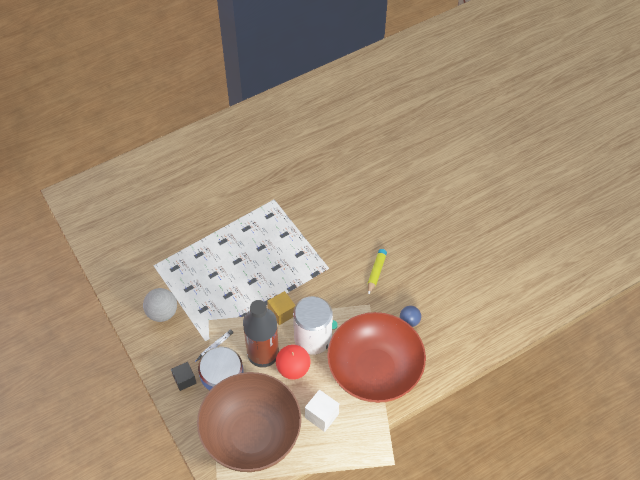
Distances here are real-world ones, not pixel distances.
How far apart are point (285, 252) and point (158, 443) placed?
3.327ft

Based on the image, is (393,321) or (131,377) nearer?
(393,321)

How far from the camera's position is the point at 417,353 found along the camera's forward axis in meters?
1.840

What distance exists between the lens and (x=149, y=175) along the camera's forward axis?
2.101 m

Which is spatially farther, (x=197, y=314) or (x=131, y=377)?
(x=131, y=377)

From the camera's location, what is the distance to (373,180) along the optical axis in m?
2.096

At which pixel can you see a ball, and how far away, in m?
[411, 315], 1.872 m

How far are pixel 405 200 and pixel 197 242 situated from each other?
45.5 cm

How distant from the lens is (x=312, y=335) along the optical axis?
1.796 m

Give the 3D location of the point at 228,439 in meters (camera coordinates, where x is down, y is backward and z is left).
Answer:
(0.370, -1.772, 0.170)

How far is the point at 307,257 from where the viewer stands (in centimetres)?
199.0

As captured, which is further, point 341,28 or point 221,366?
point 341,28

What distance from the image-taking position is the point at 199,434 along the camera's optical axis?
170.7 cm

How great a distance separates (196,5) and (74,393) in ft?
5.342

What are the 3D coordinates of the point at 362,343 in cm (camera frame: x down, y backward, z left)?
(20.3, -187.7, -8.3)

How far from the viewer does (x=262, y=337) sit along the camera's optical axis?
1.747 m

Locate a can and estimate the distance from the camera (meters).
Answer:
(313, 324), 1.783 meters

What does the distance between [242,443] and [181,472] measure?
100.4 cm

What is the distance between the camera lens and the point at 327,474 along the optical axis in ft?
8.857
